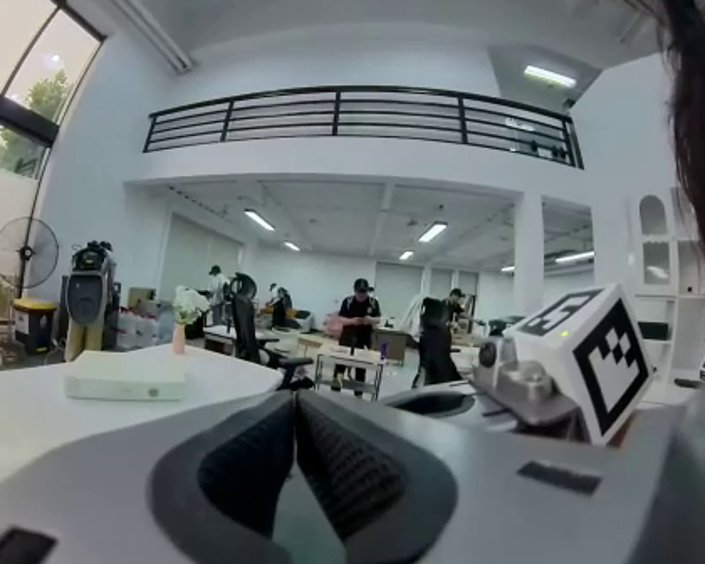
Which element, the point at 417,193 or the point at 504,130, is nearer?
the point at 504,130

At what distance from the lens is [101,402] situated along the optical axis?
398mm

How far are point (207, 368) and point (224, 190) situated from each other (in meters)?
3.767

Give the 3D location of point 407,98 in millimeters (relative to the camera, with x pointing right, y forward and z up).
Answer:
(769, 2726, 2220)

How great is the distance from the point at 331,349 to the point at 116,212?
11.942ft

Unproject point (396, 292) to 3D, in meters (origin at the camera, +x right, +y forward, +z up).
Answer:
(1.017, 5.878, -0.250)

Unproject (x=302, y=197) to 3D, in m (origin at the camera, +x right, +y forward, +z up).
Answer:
(-0.759, 3.857, 1.364)

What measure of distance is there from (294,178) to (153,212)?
277.0cm

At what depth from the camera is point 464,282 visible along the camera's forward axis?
6102mm

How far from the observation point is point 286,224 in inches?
189.71

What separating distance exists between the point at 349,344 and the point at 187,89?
474.3cm

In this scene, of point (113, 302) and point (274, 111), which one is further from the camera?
point (274, 111)

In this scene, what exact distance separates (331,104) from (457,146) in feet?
5.176

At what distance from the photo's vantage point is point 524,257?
2.512 meters

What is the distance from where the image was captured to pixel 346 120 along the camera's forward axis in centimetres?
274.1

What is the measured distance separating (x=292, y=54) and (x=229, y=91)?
1111mm

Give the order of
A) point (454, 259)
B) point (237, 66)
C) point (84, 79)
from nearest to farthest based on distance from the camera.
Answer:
point (84, 79), point (237, 66), point (454, 259)

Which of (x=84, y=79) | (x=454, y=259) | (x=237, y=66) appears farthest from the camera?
(x=454, y=259)

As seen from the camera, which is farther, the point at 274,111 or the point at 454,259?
the point at 454,259

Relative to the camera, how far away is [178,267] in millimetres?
4214

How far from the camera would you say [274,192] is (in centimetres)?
371.3

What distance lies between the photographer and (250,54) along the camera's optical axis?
9.428 ft

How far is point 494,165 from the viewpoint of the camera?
8.172 feet
